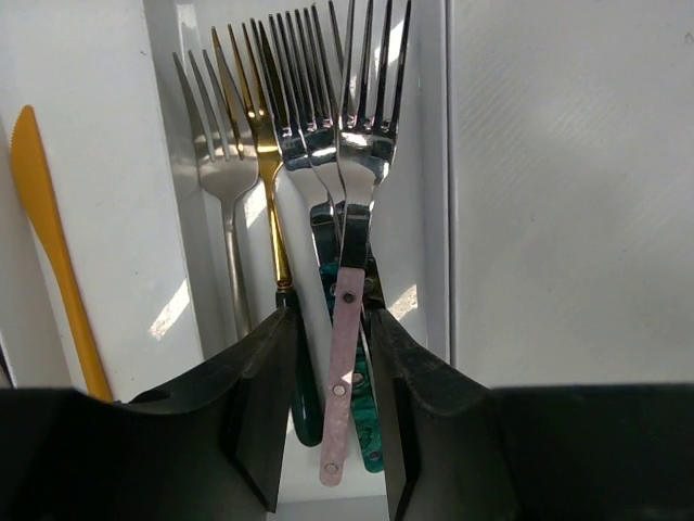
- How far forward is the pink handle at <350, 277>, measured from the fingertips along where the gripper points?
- ~2.8 centimeters
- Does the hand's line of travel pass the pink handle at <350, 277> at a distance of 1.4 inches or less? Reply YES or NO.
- YES
